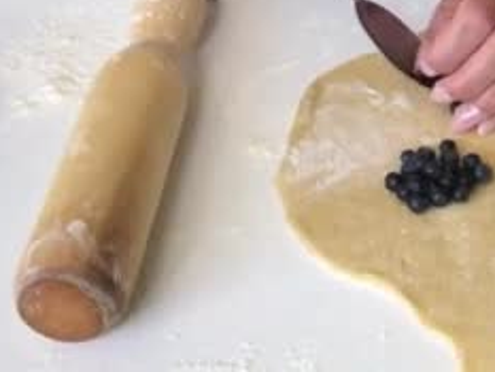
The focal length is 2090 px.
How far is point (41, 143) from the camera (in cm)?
112.7
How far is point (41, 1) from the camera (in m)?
1.234
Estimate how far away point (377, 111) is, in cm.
114.0
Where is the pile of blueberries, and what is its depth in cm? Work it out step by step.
Location: (436, 177)
Opposite edges: (385, 186), (491, 168)
Apparent size = √((491 − 385)² + (186 − 168)²) = 108 px
Actual size ≈ 5.6 cm
Distance = focal length × actual size / apparent size = 2090 × 5.6 / 108 = 108.4 cm
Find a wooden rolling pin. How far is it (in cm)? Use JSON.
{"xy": [113, 168], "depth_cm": 105.3}
